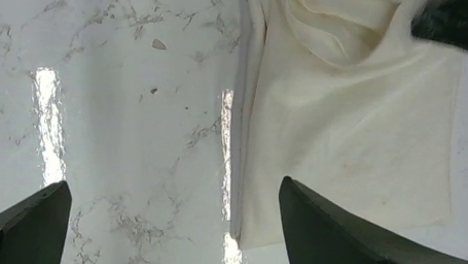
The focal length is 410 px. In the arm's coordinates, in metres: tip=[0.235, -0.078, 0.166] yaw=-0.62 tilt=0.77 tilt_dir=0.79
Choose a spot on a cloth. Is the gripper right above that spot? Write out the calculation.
Cloth: pixel (351, 98)
Where the gripper would land: (143, 139)
Offset right in the picture: about 0.158 m
Offset up in the picture: about 0.030 m
Picture right, in the arm's axes = (cos(yaw), sin(yaw)) = (cos(-0.62), sin(-0.62)) = (0.814, -0.581)
Picture up, in the arm's axes = (-sin(yaw), cos(yaw)) = (0.581, 0.814)
Move = offset right * picture right + offset up * picture up = 0.158 * (0.814, -0.581) + 0.030 * (0.581, 0.814) = (0.146, -0.067) m
Target = tip + move = (0.235, -0.078) + (0.146, -0.067) = (0.381, -0.145) m
Distance to move = sqrt(0.146^2 + (-0.067)^2) = 0.161 m
Lined up (within 0.02 m)? 0.161 >= 0.02, so no
